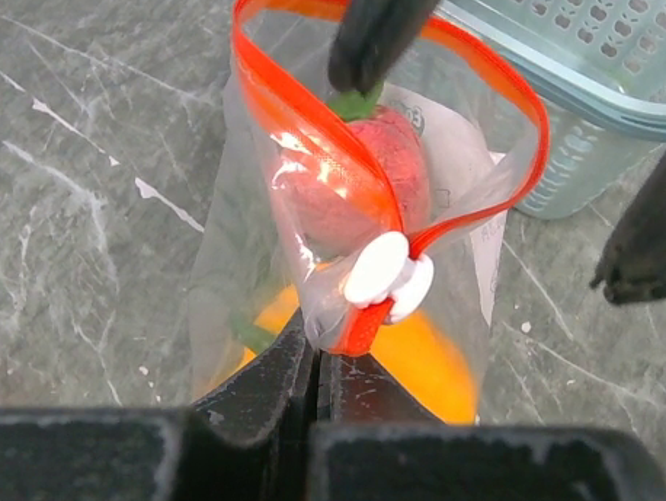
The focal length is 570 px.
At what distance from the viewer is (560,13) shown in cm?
45.1

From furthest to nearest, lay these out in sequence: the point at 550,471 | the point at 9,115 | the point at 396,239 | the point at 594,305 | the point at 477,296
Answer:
1. the point at 9,115
2. the point at 594,305
3. the point at 477,296
4. the point at 396,239
5. the point at 550,471

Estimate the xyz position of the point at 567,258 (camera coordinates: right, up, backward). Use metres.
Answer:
(0.173, -0.006, -0.412)

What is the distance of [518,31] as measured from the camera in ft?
1.580

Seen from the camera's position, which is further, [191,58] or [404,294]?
[191,58]

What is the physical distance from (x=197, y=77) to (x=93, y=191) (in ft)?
0.409

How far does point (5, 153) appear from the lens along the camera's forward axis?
1.458 feet

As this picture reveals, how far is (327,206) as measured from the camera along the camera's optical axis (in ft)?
0.403

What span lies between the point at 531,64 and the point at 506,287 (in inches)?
7.03

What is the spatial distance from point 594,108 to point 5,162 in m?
0.416

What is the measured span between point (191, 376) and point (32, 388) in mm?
105

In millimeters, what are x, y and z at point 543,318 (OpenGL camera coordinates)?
(148, -48, -396)

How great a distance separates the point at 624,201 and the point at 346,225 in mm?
380

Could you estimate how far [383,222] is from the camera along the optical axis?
0.371 ft

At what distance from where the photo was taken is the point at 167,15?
0.494m

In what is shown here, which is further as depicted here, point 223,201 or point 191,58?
point 191,58

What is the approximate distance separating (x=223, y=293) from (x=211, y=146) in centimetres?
12.1

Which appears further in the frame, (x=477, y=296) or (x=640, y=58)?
(x=640, y=58)

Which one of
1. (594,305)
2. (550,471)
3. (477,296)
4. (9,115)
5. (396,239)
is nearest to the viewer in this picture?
(550,471)

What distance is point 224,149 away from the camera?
0.438 meters

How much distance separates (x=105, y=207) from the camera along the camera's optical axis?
42.8cm

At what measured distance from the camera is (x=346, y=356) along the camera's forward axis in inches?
4.06

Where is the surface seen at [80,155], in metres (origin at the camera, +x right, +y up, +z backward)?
(-0.195, 0.074, -0.444)
